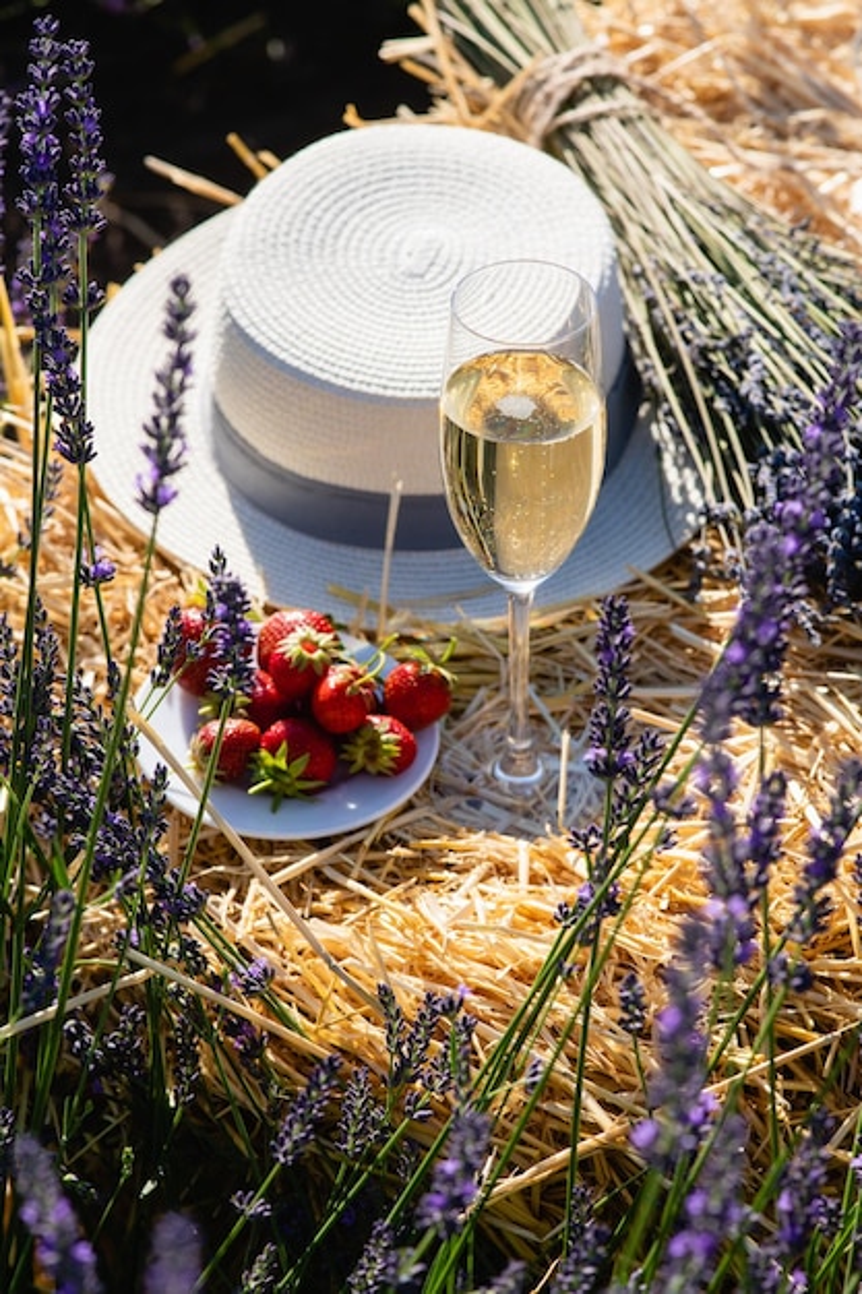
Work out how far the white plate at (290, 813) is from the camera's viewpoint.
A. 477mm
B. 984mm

B. 984mm

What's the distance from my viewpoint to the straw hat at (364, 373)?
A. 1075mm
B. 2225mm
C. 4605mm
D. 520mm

A. 1075mm

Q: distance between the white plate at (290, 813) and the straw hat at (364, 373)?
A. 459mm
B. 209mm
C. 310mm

B. 209mm

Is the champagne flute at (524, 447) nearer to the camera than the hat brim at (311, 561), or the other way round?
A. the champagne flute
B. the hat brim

A. the champagne flute

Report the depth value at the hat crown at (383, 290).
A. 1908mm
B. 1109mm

B. 1109mm

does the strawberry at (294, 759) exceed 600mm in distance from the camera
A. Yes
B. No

A. Yes

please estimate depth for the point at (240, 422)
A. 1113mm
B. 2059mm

A. 1113mm

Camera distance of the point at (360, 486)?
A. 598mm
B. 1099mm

B. 1099mm

